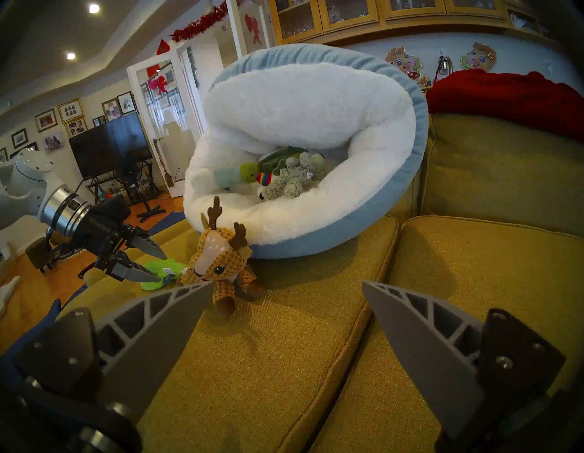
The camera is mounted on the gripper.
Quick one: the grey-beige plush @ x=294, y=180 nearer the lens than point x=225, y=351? no
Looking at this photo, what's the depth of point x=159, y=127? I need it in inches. 125.6 inches
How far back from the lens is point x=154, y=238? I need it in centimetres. 70.8 centimetres
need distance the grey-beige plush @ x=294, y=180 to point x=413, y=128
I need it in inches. 7.6 inches
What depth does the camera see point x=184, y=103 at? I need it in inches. 113.2 inches
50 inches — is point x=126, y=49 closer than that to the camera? no
